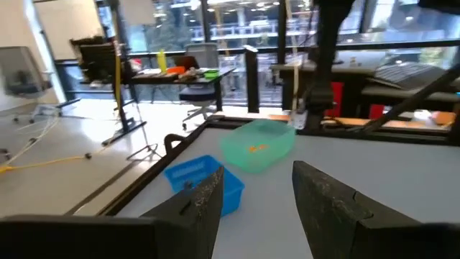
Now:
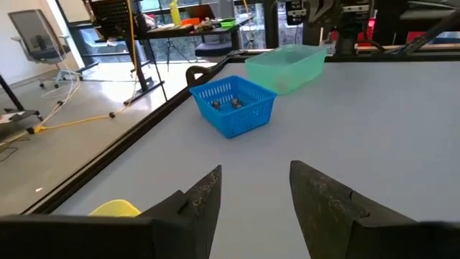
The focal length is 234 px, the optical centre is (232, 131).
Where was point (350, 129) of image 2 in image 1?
hidden
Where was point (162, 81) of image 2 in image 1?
[144, 122]
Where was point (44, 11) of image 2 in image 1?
[30, 49]
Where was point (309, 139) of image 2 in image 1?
[274, 233]
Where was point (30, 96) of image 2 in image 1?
[1, 130]
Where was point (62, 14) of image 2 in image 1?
[49, 51]
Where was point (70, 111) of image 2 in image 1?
[42, 150]
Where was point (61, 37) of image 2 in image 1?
[45, 73]
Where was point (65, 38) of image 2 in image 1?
[49, 74]
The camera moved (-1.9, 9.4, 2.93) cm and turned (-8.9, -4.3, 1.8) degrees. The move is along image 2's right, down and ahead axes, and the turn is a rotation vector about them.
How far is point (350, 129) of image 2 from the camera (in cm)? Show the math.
In image 1: hidden, so can't triangulate
Estimated depth: about 38.4 cm
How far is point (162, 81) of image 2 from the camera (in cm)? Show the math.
In image 1: (144, 122)
Lens distortion: small
Corrected for the turn = (144, 122) rotated by (8.9, 4.3, -1.8) degrees = (161, 88)
Shift in y = 88 - 81 = 7 px, too small to triangulate
Estimated depth: about 329.8 cm
